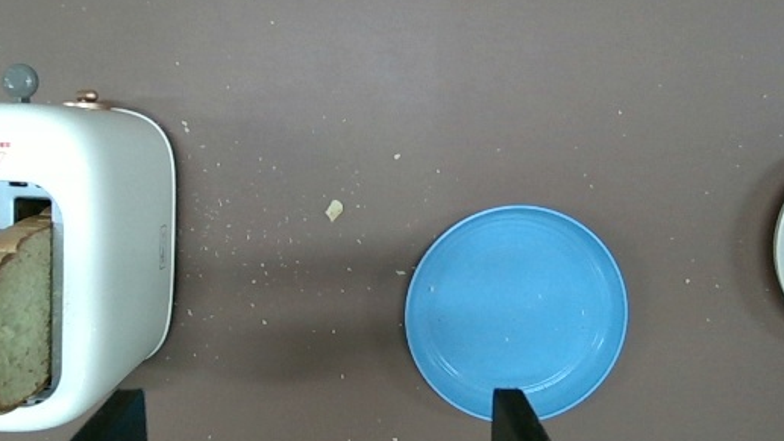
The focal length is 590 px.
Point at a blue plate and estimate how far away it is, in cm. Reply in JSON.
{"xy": [516, 297], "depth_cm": 53.6}
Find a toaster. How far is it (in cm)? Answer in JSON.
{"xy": [85, 158], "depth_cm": 38.1}
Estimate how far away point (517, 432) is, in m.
0.12
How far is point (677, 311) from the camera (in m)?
0.54
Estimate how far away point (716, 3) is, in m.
0.52
